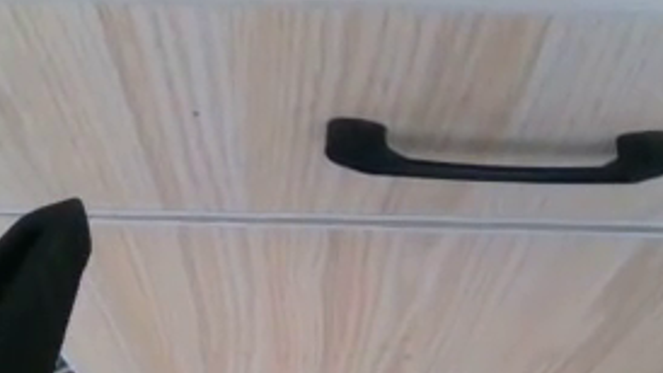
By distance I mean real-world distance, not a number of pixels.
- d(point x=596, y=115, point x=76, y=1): 17.6 cm.
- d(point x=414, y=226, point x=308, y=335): 13.7 cm.
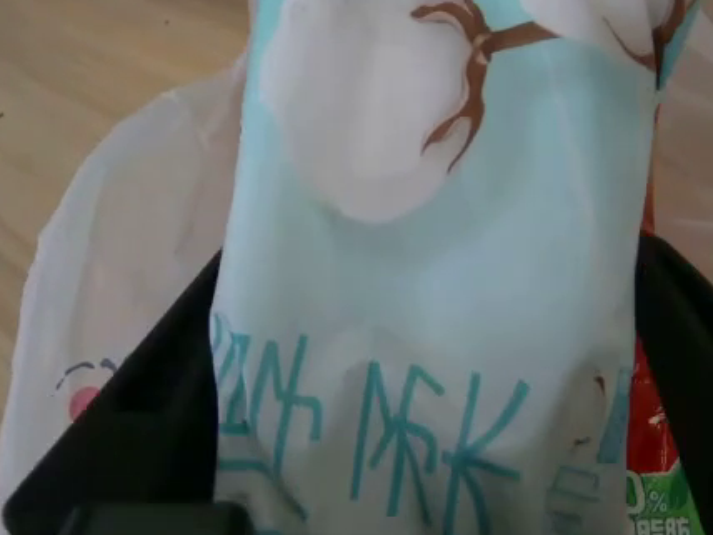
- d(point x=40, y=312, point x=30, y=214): 20.4 cm.
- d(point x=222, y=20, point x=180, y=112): 29.5 cm.
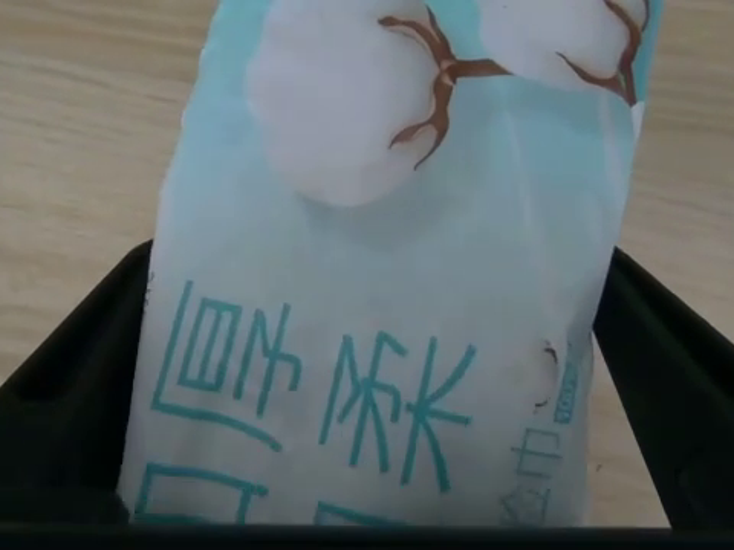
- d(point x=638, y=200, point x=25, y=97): 22.7 cm.
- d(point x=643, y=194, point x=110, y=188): 18.9 cm.
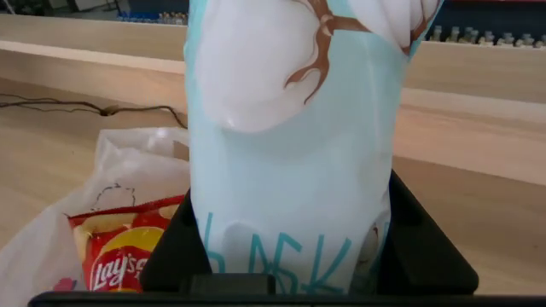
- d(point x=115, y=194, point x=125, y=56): 22.8 cm.
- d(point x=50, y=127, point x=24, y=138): 5.1 cm.
